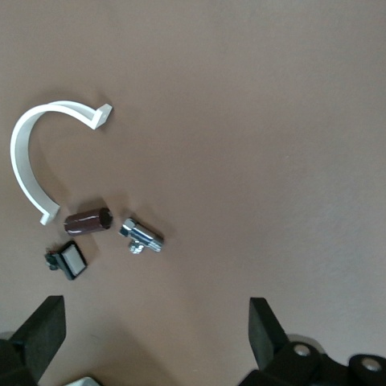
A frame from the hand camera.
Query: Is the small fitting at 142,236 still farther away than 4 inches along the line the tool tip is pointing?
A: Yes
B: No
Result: A
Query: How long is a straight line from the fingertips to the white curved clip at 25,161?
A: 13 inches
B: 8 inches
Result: A
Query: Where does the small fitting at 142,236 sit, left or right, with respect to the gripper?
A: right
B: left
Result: B
